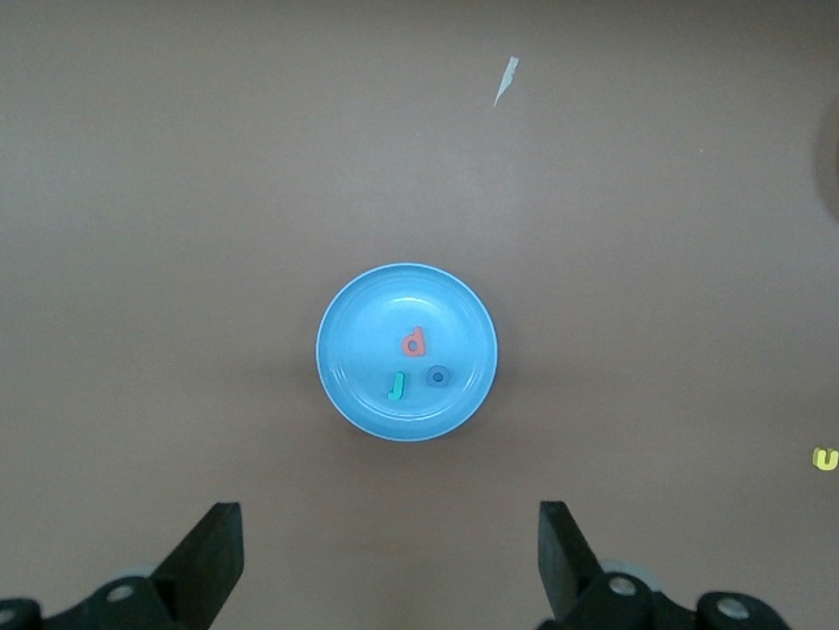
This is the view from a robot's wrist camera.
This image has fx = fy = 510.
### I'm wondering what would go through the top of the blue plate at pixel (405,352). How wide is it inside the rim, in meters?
0.186 meters

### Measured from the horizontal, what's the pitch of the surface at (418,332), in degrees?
3 deg

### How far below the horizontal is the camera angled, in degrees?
84 deg

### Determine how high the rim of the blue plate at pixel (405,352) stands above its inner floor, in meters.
0.020 meters

